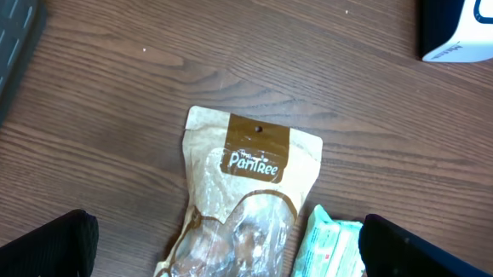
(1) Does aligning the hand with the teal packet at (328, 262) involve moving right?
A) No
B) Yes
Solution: B) Yes
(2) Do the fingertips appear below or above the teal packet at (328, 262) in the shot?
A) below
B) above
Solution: B) above
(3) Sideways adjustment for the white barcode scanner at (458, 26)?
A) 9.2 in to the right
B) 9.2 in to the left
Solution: A) 9.2 in to the right
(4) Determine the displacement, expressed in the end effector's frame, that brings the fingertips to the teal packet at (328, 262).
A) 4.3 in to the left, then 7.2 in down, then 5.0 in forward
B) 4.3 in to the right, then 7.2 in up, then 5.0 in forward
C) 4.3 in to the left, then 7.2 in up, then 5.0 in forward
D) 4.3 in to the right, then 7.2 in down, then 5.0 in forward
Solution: D) 4.3 in to the right, then 7.2 in down, then 5.0 in forward
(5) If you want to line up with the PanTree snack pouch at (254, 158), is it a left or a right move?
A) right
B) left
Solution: A) right
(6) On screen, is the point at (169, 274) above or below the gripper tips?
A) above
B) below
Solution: B) below
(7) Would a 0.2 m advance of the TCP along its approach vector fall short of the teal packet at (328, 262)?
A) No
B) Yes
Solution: A) No
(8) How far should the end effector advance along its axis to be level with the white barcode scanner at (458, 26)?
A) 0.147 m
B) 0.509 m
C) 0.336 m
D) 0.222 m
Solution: D) 0.222 m
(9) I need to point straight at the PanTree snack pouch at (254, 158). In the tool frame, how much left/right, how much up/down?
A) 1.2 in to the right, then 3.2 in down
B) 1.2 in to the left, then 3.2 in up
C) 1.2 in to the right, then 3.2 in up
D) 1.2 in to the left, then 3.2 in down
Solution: A) 1.2 in to the right, then 3.2 in down
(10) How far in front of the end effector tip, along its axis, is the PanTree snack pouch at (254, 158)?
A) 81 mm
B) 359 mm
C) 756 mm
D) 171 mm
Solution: D) 171 mm
